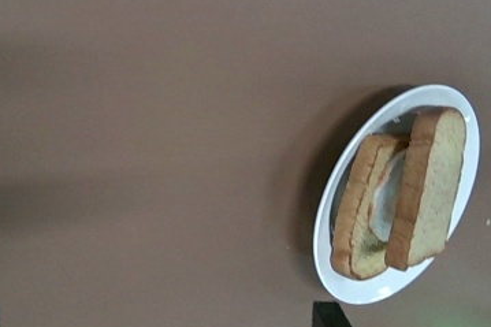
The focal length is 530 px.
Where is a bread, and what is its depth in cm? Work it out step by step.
Position in the image: (434, 158)
Edges: (412, 266), (444, 108)
Span in pixels = sqrt((444 - 412)**2 + (266 - 108)**2) = 161 px
True span ~ 13.6 cm
Distance = focal length * true span / span in pixels = 530 * 13.6 / 161 = 44.8 cm
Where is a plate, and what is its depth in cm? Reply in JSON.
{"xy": [394, 119], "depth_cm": 46.6}
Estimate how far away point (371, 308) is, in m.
0.580
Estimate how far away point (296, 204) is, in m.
0.463
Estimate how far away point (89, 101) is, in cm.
33.3
